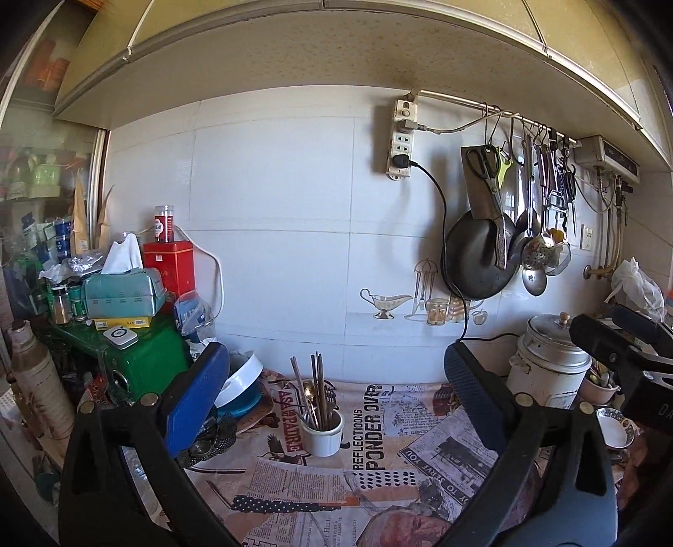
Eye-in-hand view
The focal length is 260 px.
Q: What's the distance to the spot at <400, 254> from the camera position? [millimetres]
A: 618 millimeters
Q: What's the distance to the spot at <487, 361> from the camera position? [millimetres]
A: 670 millimeters
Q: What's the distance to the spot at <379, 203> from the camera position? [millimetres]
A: 596 millimeters
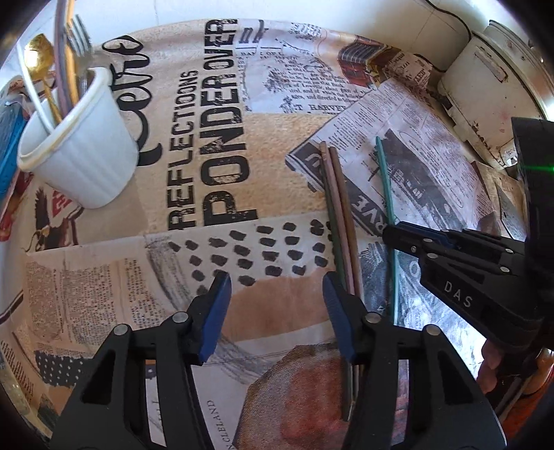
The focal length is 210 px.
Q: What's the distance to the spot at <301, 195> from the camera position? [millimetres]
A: 171 millimeters
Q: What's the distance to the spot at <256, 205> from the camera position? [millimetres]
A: 162 millimeters
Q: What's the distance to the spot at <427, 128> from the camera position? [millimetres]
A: 245 millimeters
